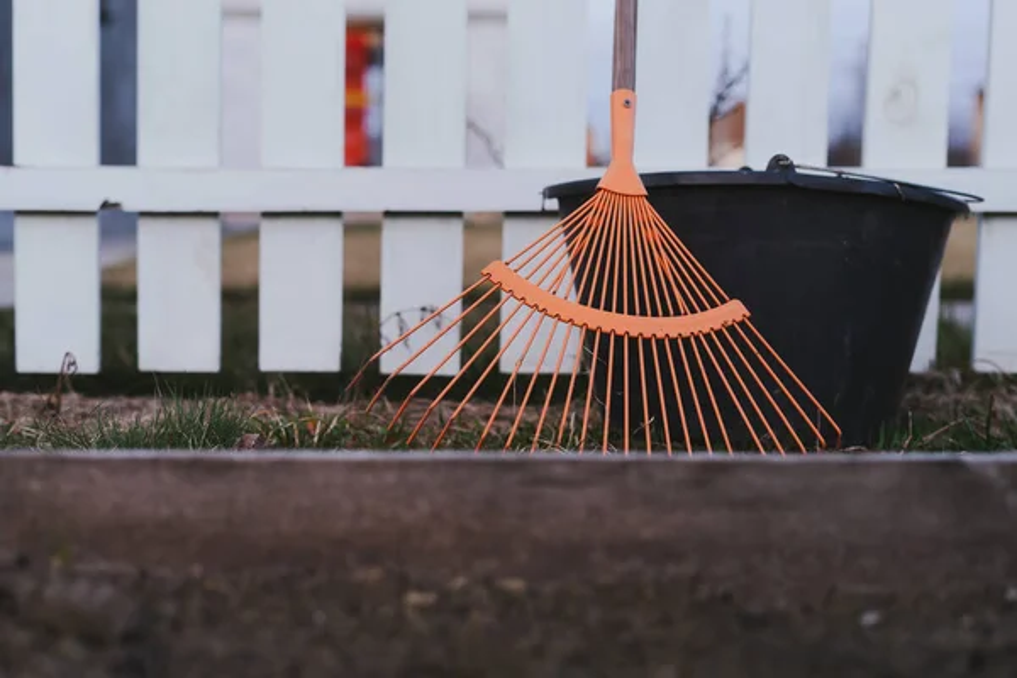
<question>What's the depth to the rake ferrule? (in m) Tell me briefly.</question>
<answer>Roughly 1.28 m.</answer>
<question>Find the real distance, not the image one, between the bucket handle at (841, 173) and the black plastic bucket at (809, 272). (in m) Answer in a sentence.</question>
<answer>That's roughly 0.09 m.</answer>
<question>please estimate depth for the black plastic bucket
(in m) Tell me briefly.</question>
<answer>Close to 1.31 m.</answer>
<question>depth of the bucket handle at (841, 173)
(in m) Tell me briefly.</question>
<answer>Maybe 1.31 m.</answer>
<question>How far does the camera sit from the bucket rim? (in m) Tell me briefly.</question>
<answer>1.28 m or so.</answer>
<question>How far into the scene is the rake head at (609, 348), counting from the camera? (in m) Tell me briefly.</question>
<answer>Looks like 1.35 m.</answer>
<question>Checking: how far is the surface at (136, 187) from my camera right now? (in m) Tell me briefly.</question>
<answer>Roughly 1.62 m.</answer>
